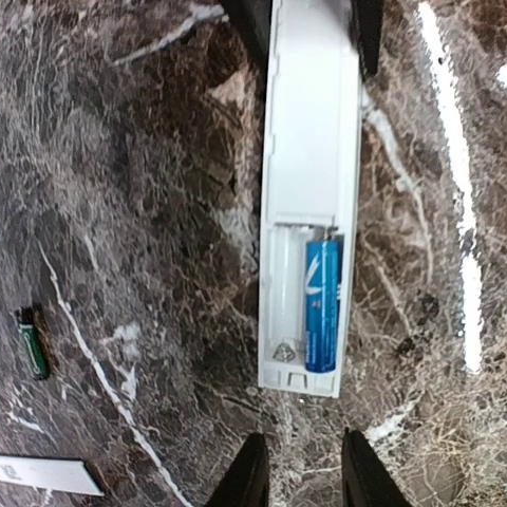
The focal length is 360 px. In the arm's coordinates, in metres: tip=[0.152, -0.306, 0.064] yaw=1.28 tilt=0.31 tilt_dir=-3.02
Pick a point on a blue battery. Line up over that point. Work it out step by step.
Blue battery: pixel (323, 254)
Going straight down, the gripper lands at: (315, 399)
Error right in the picture ≈ 0.003 m
Error up in the picture ≈ 0.051 m
Picture right, in the arm's axes = (cos(yaw), sin(yaw)) = (cos(1.28), sin(1.28)) = (0.287, 0.958)
Picture up, in the arm's axes = (-sin(yaw), cos(yaw)) = (-0.958, 0.287)
Move = error right × picture right + error up × picture up = 0.003 × (0.287, 0.958) + 0.051 × (-0.958, 0.287) = (-0.048, 0.018) m
Goal = tip + move = (0.152, -0.306) + (-0.048, 0.018) = (0.104, -0.288) m
Distance to move = √((-0.048)² + 0.018²) = 0.051 m
Lined up before moving (within 0.02 m)? 0.051 ≥ 0.02, so no
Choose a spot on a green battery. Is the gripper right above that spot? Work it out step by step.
Green battery: pixel (25, 314)
Going straight down, the gripper lands at: (315, 399)
Error right in the picture ≈ -0.161 m
Error up in the picture ≈ 0.017 m
Picture right, in the arm's axes = (cos(yaw), sin(yaw)) = (cos(1.28), sin(1.28)) = (0.287, 0.958)
Picture up, in the arm's axes = (-sin(yaw), cos(yaw)) = (-0.958, 0.287)
Move = error right × picture right + error up × picture up = -0.161 × (0.287, 0.958) + 0.017 × (-0.958, 0.287) = (-0.062, -0.149) m
Goal = tip + move = (0.152, -0.306) + (-0.062, -0.149) = (0.090, -0.455) m
Distance to move = √((-0.062)² + (-0.149)²) = 0.161 m
Lined up (within 0.02 m)? 0.161 ≥ 0.02, so no
